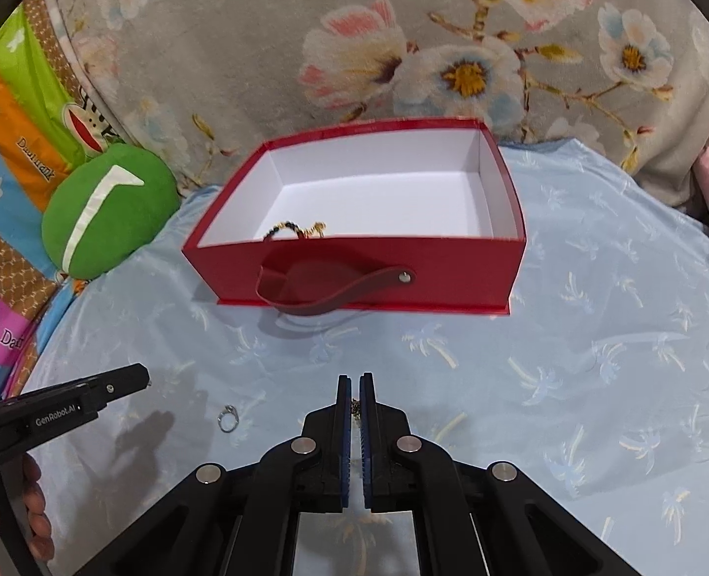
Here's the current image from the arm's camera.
Estimate the camera's range to the spot at pixel column 227, row 502. [meters] 0.058 metres
At what distance from the camera does the spot at pixel column 507, row 416 appear in meters? 0.195 metres
Let me know the depth of the spot at pixel column 350, row 233. [meters] 0.376 metres
Guess how far the spot at pixel column 360, row 571 is from the lens. [meters] 0.132 metres
i need the depth for the spot at pixel column 507, row 158
[meters] 0.415 metres
For the spot at pixel column 489, row 182 and the spot at pixel column 296, row 226, whose distance to the camera is larger? the spot at pixel column 296, row 226
What is the Euclidean distance between the spot at pixel column 489, row 182 and the spot at pixel column 227, row 502 in meters? 0.392 metres
